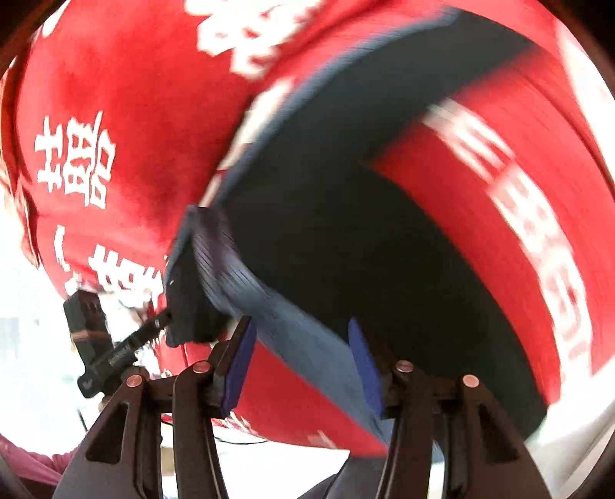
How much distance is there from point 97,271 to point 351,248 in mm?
864

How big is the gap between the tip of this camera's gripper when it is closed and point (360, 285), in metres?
0.051

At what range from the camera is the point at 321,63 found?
206 millimetres

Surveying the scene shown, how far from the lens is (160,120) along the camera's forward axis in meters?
0.267

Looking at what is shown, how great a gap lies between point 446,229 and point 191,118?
1.148 ft

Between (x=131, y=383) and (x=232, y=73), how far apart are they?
0.344m

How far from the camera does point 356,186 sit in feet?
0.547

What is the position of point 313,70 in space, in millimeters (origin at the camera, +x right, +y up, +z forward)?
(15, 225, 213)

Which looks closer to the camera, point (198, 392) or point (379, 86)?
point (198, 392)

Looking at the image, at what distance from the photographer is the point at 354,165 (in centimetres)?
16.9

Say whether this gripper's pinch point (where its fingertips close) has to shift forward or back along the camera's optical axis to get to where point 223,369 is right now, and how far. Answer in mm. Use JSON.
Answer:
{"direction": "back", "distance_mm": 52}

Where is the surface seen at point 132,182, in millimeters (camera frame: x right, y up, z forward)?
(-323, 150, 352)

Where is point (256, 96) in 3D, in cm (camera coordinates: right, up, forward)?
(-6.4, 23.4, 27.6)

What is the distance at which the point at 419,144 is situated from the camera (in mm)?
137

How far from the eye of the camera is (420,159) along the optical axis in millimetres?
138

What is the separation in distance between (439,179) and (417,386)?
0.418 ft

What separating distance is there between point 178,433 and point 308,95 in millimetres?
273

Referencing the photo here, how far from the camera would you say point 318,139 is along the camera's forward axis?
0.636 feet

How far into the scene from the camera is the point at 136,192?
376 mm

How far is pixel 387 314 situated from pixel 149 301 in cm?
88.8

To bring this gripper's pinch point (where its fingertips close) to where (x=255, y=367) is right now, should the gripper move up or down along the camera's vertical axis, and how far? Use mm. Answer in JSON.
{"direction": "down", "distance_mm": 102}

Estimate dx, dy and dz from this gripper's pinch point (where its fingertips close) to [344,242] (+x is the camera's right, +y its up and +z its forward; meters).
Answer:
(0.030, 0.049, 0.038)

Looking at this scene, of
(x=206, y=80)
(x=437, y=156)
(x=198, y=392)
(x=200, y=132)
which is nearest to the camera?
(x=198, y=392)

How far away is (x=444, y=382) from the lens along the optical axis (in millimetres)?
66

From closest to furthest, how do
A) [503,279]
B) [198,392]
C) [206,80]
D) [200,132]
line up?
[198,392] < [503,279] < [206,80] < [200,132]

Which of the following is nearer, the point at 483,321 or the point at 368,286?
the point at 483,321

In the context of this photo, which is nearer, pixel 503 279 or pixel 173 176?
pixel 503 279
